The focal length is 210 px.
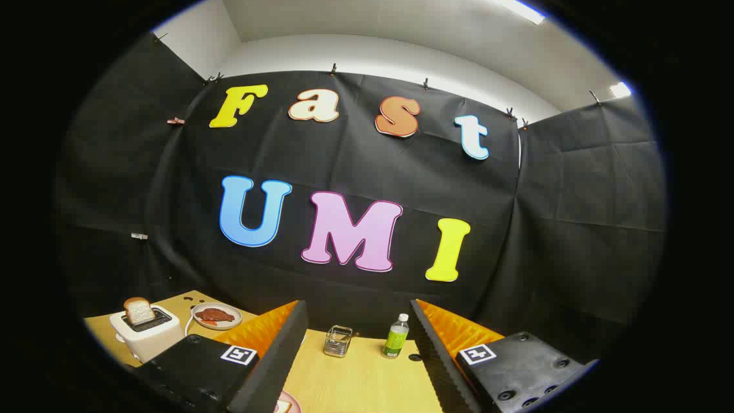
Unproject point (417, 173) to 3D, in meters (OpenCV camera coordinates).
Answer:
(0.209, -0.157, 0.856)

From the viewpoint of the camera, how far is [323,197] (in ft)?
2.65

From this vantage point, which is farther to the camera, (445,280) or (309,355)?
(445,280)

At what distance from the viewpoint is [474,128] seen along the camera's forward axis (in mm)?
917

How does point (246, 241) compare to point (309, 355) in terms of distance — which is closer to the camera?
point (309, 355)

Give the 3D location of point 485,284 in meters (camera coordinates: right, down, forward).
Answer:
(0.572, 0.417, 0.842)

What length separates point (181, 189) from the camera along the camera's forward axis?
76.3 centimetres

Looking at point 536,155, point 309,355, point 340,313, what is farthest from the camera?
point 536,155

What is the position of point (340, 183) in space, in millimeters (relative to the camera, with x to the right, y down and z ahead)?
(-104, -104, 825)

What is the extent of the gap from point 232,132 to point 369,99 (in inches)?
26.71

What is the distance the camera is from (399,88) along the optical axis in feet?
2.97

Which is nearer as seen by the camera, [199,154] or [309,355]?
[309,355]

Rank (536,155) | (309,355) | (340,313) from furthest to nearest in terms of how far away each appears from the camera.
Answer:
(536,155), (340,313), (309,355)

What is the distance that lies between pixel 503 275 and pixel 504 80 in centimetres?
153.3

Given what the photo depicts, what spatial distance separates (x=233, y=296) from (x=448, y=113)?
4.649ft

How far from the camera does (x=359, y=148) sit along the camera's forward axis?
0.84 m

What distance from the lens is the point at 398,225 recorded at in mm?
823

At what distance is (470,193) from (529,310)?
69.6 cm

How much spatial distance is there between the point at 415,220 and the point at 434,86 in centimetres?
85.6

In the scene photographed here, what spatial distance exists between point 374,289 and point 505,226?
705 mm

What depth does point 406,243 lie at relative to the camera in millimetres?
818

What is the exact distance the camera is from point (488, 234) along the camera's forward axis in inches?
34.02

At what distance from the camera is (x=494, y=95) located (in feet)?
3.31
